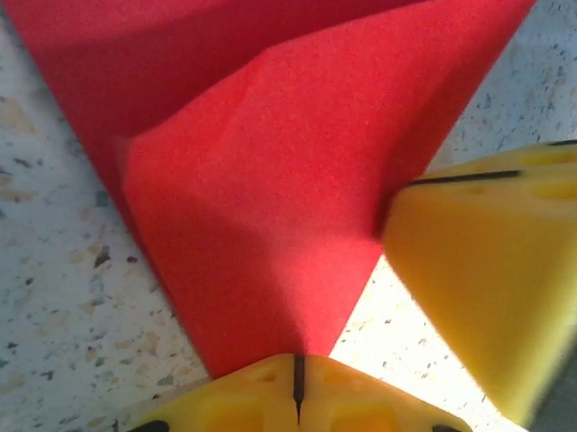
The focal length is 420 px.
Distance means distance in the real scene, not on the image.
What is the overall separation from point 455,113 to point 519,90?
28mm

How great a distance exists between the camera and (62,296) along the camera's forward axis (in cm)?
6.1

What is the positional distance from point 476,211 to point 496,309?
0.049 feet

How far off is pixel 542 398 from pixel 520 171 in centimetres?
3.9

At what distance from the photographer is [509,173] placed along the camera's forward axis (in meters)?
0.07

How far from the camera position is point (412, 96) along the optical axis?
85mm

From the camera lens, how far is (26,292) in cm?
5.8

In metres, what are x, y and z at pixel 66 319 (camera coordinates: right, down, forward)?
(-0.033, 0.016, 0.062)

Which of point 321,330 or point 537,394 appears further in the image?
point 321,330

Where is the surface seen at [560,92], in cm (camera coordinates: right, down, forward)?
(7.9, -3.6, 12.0)

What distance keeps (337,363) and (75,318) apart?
5.0cm

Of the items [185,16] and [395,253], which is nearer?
[185,16]

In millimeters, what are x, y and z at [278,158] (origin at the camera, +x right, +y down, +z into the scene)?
(-2, -10, 72)

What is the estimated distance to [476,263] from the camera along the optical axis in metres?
0.06

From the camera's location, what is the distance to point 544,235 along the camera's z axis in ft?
0.18

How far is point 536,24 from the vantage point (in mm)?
103

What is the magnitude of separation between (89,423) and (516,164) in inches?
3.64

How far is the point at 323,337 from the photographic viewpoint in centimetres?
9.4

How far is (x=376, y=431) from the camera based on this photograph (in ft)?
0.23

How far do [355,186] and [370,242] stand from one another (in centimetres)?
1.5
